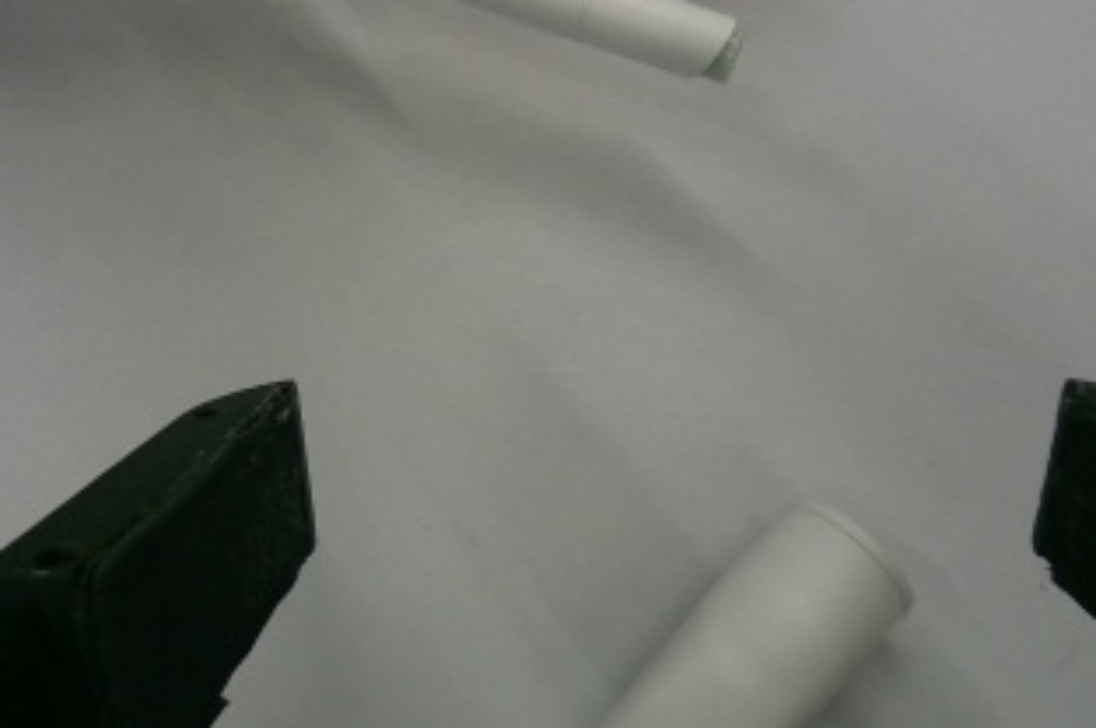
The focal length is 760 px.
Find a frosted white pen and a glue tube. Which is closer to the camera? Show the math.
Frosted white pen: pixel (572, 1), depth ≈ 13.9 cm
Glue tube: pixel (800, 607), depth ≈ 11.3 cm
Depths: 11.3 < 13.9
Closer: glue tube
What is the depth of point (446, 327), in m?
0.16
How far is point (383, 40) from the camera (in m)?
0.19
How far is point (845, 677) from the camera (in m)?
0.12
